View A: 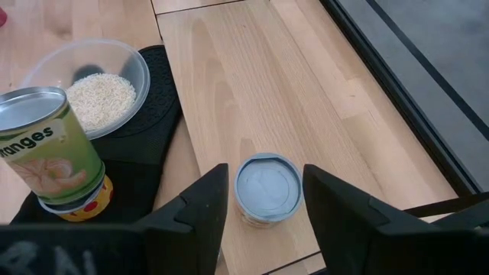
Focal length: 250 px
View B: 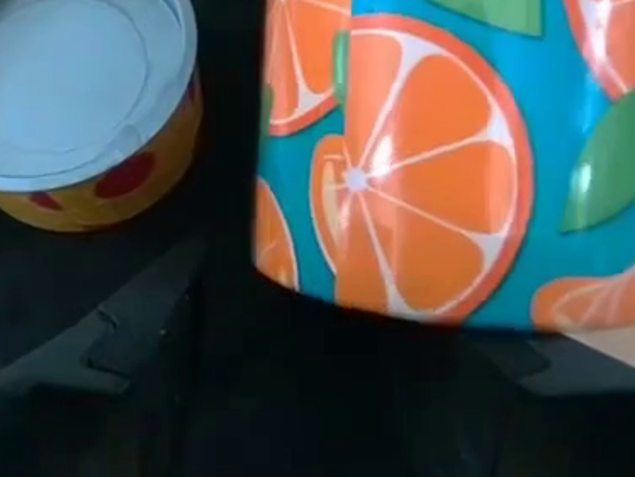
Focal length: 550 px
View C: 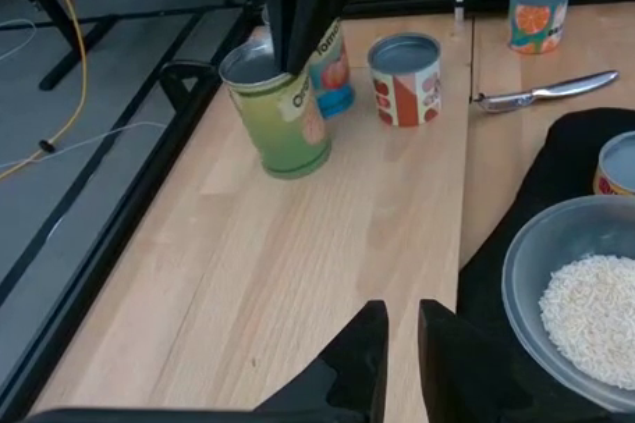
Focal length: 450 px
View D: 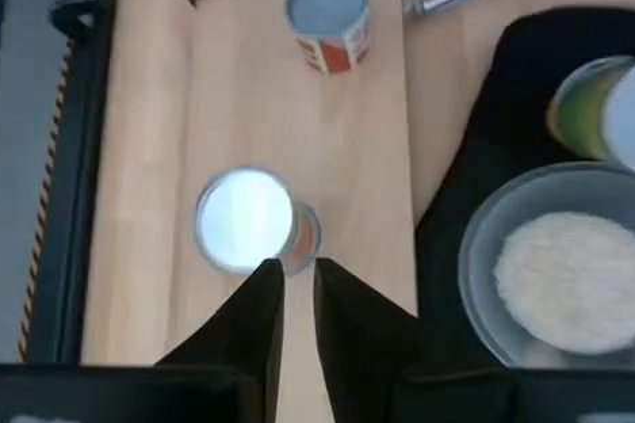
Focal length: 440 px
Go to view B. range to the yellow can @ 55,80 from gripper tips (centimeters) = 6
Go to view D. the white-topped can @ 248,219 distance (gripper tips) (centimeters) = 16
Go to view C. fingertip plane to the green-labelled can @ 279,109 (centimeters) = 27
